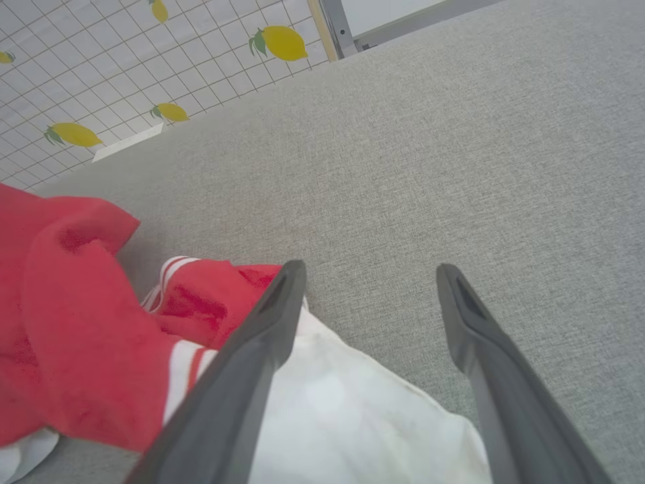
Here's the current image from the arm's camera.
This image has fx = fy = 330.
Find the distance between the spot at column 531, row 44 and the camera. 9.9 inches
Find the depth of the spot at column 406, row 103. 10.2 inches
i need the depth for the spot at column 8, row 175 39.2 inches
does the spot at column 604, row 415 sit closer to the lens than the spot at column 19, row 62 does
(yes/no) yes
More than 10 inches between the camera and the spot at column 139, row 95? (yes/no) yes
